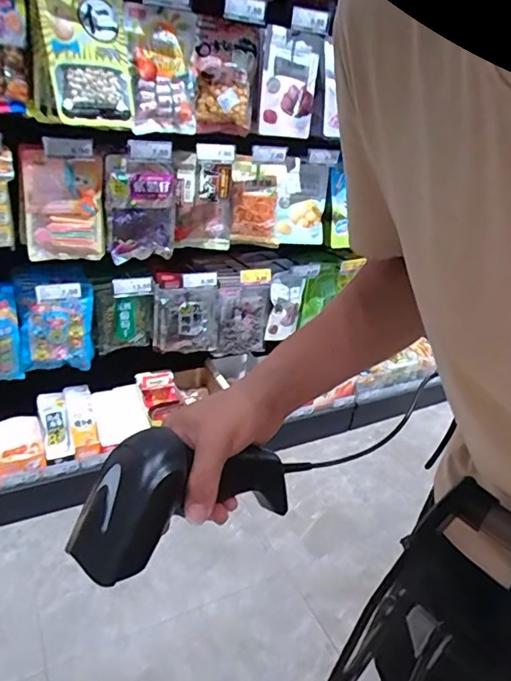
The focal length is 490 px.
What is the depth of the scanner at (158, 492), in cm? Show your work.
Opposite edges: (65, 549), (281, 460)
True size ≈ 17.6 cm
Size in pixels = sqrt((281 - 65)^2 + (549 - 460)^2) = 234 px
Depth = focal length * true size / size in pixels = 490 * 17.6 / 234 = 36.9 cm
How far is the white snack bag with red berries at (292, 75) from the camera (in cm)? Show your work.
Opposite edges: (290, 30), (280, 137)
True size ≈ 27.3 cm
Size in pixels = sqrt((290 - 280)^2 + (137 - 30)^2) = 107 px
Depth = focal length * true size / size in pixels = 490 * 27.3 / 107 = 125.0 cm
